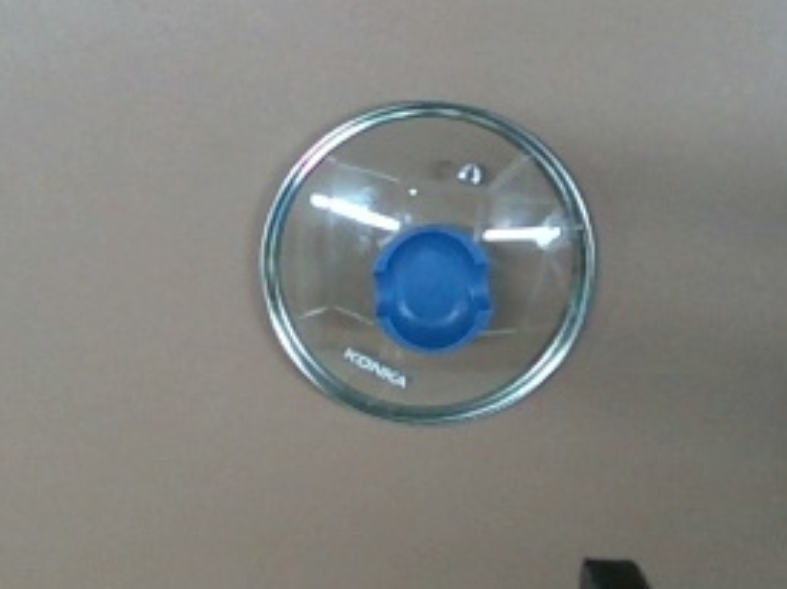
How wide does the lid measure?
17.3 centimetres
